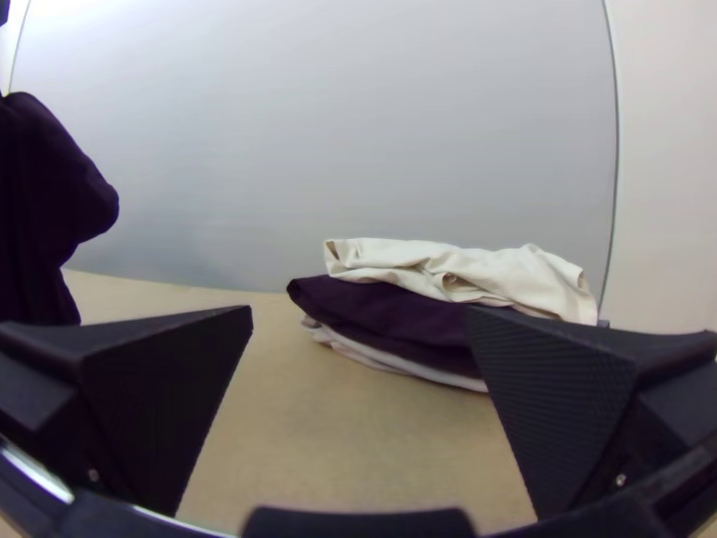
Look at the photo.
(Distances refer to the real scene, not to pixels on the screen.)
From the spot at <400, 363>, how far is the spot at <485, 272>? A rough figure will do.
Around 13 cm.
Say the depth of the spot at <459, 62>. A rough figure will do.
Around 57 cm.
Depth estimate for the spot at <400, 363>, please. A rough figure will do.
Around 35 cm.
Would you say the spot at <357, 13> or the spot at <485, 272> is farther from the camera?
The spot at <357, 13>.
